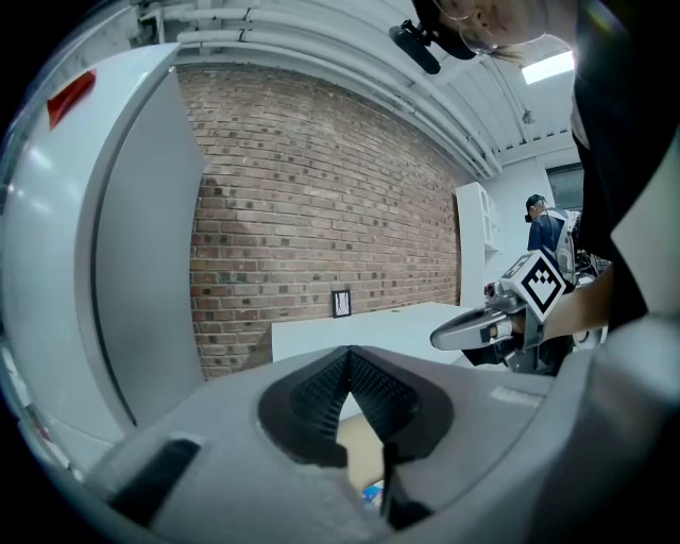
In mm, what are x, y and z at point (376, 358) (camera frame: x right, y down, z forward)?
(19, 55, 90)

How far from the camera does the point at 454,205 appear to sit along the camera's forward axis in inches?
61.53

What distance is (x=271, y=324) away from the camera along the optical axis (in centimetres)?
73.6

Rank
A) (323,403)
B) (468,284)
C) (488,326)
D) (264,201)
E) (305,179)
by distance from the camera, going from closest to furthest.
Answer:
(323,403), (488,326), (264,201), (305,179), (468,284)

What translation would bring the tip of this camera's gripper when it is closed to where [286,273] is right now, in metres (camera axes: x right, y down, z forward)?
(-0.303, -0.028, 0.665)

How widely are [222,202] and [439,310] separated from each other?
141.4 centimetres

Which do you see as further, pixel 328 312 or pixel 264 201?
pixel 328 312

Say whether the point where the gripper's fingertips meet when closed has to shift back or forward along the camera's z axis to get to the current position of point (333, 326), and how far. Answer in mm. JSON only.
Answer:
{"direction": "forward", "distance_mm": 638}

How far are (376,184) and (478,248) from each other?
47.08 inches

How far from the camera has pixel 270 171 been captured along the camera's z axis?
72.3 centimetres

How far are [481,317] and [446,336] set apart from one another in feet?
0.201

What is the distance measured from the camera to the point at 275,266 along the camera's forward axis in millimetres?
751

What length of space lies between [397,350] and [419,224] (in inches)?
41.89

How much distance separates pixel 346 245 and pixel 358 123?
3.216 ft

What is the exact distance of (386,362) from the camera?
3.23 inches

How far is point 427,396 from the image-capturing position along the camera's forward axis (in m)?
0.046

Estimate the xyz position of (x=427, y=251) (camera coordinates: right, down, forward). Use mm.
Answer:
(709, -148, 1290)

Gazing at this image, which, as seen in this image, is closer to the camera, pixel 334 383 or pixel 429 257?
pixel 334 383

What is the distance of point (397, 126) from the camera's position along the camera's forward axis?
1.180 meters

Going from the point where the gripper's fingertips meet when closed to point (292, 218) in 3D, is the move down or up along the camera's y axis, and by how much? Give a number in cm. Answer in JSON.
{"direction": "up", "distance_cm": 31.3}

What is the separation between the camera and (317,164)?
0.839 meters

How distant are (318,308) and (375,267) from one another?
0.448m

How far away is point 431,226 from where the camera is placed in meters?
1.326

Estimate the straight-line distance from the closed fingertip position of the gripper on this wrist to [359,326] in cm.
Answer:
68.8

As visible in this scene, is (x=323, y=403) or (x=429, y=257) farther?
(x=429, y=257)

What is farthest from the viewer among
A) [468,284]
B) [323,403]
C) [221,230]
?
[468,284]

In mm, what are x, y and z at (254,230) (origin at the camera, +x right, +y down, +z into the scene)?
(-437, -185, 701)
